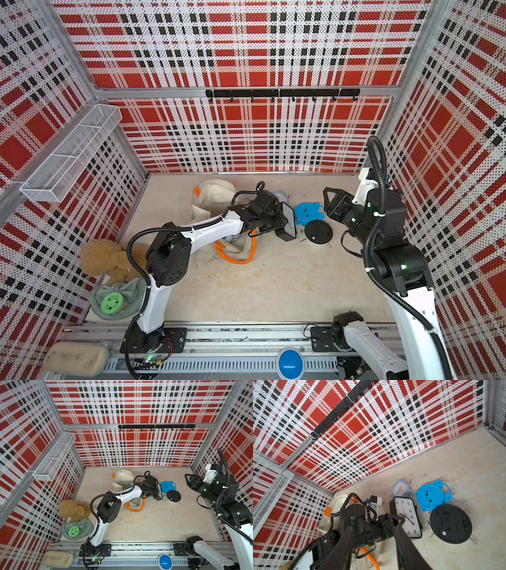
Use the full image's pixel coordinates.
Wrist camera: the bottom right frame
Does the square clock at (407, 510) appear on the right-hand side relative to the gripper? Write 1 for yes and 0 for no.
1
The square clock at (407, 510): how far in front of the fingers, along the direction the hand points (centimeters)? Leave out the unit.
30.2
